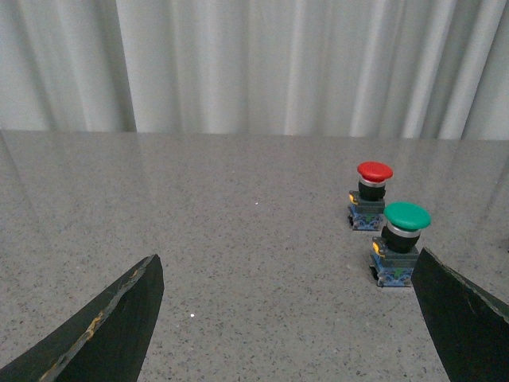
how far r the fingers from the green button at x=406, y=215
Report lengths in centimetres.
20.2

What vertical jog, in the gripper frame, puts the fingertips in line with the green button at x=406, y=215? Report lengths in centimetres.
down by 8.0

